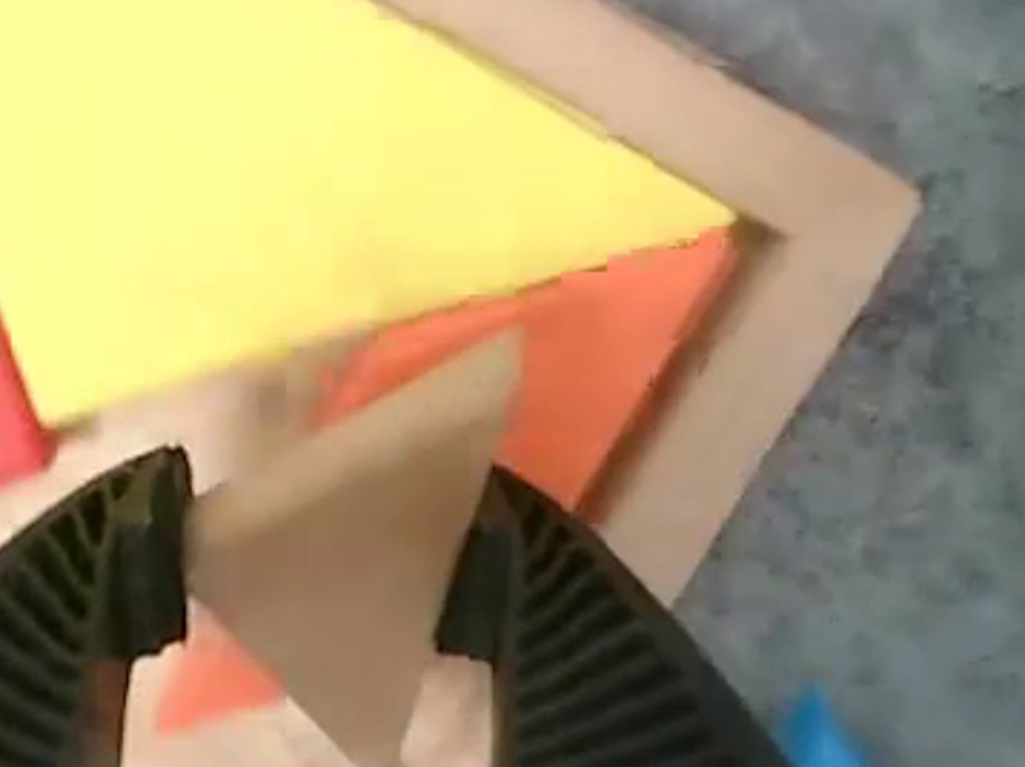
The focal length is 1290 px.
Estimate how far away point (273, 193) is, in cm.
11.9
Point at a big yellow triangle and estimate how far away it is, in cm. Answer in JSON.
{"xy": [221, 164], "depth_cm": 11.8}
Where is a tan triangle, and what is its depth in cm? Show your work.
Position in the image: (322, 550)
Edge pixels: (224, 487), (456, 559)
Size in pixels = sqrt((456 - 224)^2 + (559 - 487)^2) = 243 px
Real size ≈ 2.1 cm
Depth = focal length * real size / size in pixels = 1290 * 2.1 / 243 = 11.1 cm
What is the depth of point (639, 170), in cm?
11.9
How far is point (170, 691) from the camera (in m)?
0.136
